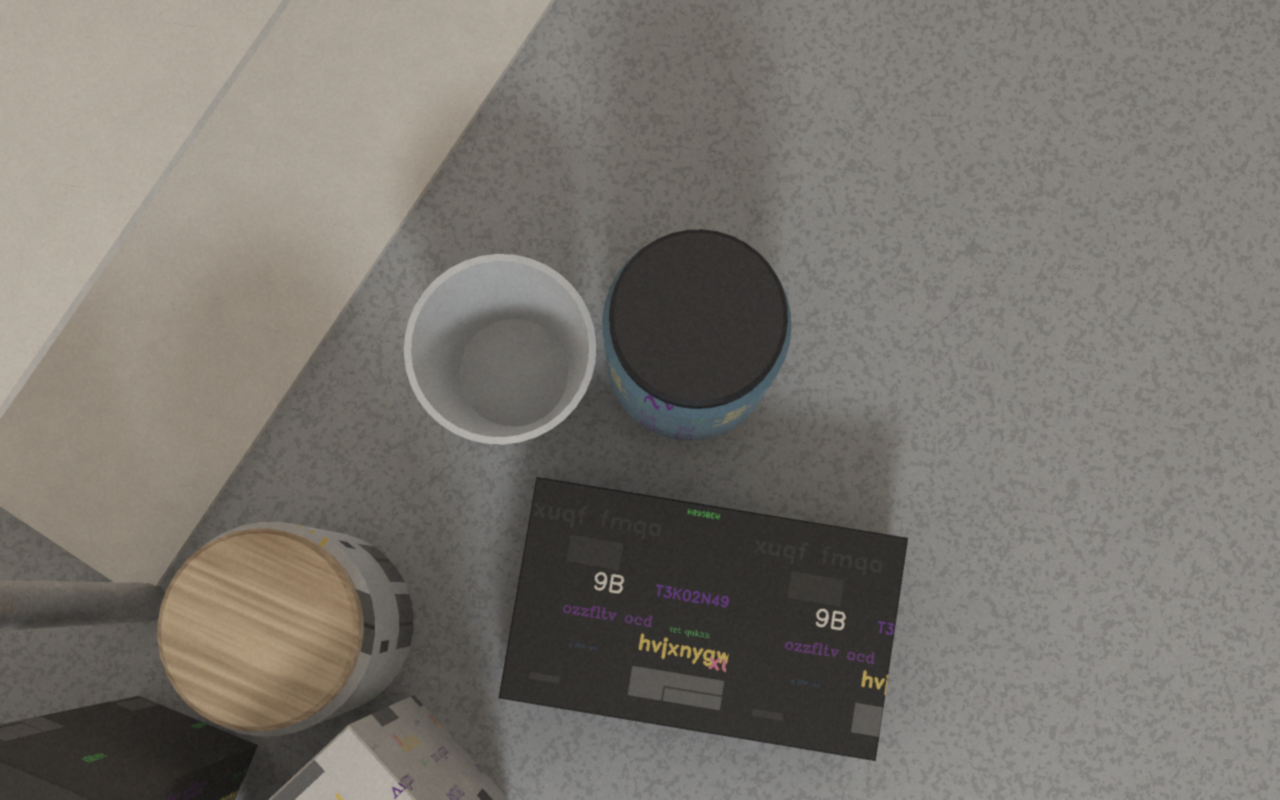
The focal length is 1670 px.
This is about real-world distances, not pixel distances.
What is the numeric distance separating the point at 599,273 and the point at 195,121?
309 millimetres

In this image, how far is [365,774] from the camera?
59.0 centimetres

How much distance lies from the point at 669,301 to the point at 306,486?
219 millimetres

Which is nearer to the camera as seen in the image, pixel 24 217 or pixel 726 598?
pixel 24 217

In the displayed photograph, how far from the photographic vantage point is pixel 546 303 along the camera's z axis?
0.743m

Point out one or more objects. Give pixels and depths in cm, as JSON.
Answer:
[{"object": "jar", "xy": [694, 333], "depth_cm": 65.6}]

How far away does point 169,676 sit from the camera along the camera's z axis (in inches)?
24.82

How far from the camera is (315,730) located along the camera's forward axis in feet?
2.503

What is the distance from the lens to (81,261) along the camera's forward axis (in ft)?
1.628

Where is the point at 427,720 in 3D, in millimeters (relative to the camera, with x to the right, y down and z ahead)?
(-94, 142, 740)

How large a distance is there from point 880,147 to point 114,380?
375 mm

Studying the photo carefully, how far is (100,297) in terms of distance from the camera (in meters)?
0.780

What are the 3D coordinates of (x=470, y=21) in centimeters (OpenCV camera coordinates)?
(-8.1, -18.0, 79.5)

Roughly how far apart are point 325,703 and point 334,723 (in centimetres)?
13.9

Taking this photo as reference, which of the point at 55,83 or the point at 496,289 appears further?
the point at 496,289

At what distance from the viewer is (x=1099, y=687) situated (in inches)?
30.13

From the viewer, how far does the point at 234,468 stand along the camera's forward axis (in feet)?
2.528

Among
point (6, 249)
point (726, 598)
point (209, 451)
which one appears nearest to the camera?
point (6, 249)
